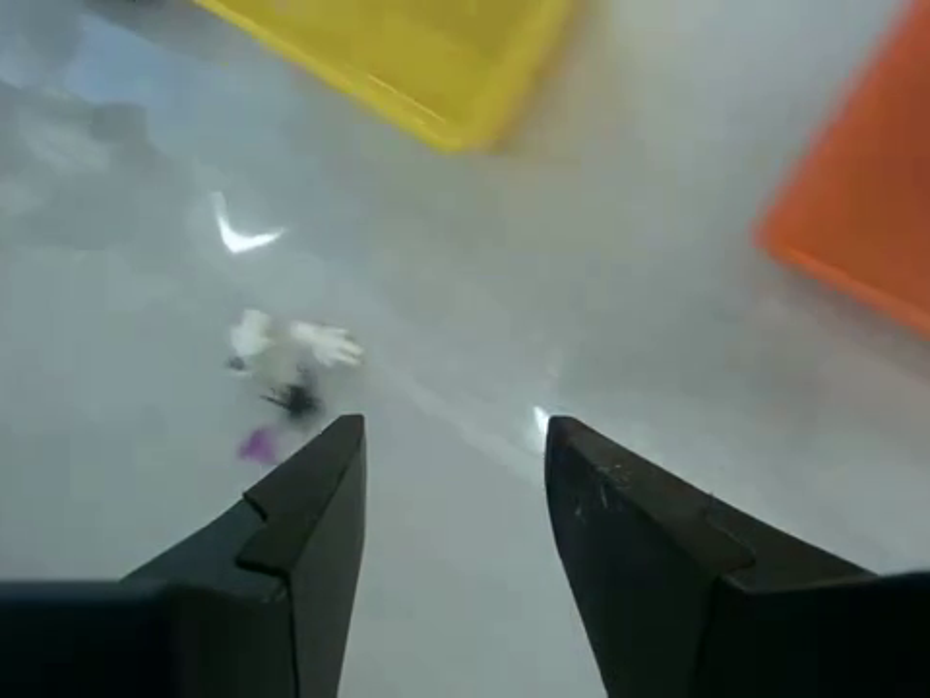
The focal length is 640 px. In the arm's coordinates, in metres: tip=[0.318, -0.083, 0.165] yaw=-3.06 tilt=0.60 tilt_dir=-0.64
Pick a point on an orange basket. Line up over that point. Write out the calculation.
Orange basket: at (903, 212)
Where the gripper would land: (625, 402)
Error right in the image: about 0.093 m
Error up in the image: about 0.069 m
Image right, in the arm's axes = (cos(yaw), sin(yaw)) = (cos(-3.06), sin(-3.06)) = (-0.997, -0.082)
Image up, in the arm's axes = (-sin(yaw), cos(yaw)) = (0.082, -0.997)
Move = error right * image right + error up * image up = 0.093 * (-0.997, -0.082) + 0.069 * (0.082, -0.997) = (-0.087, -0.076) m
Target = tip + move = (0.318, -0.083) + (-0.087, -0.076) = (0.231, -0.159) m
Length of the move = sqrt((-0.087)^2 + (-0.076)^2) = 0.116 m
Already lined up (within 0.02 m)? 0.116 >= 0.02, so no
